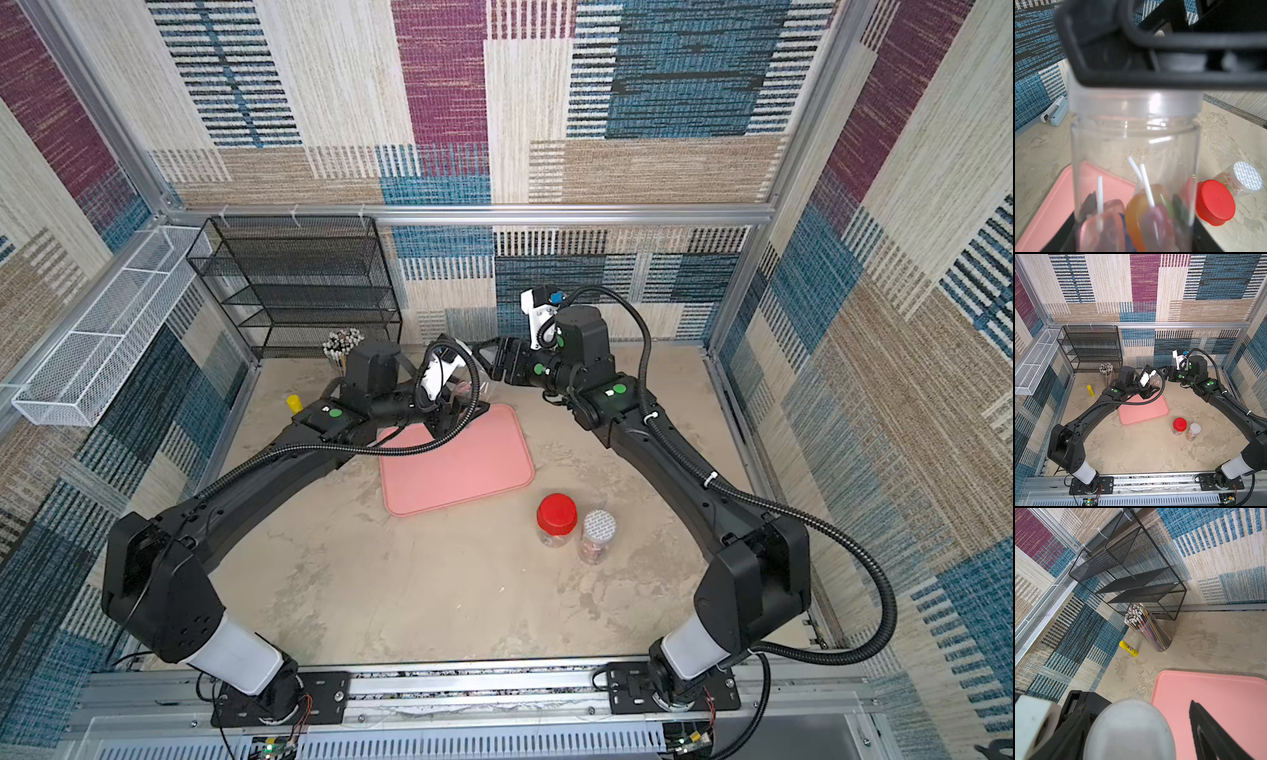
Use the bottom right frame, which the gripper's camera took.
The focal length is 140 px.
| horizontal and vertical end effector correction for the lid seen at (1129, 732) | left by 8mm; down by 7mm |
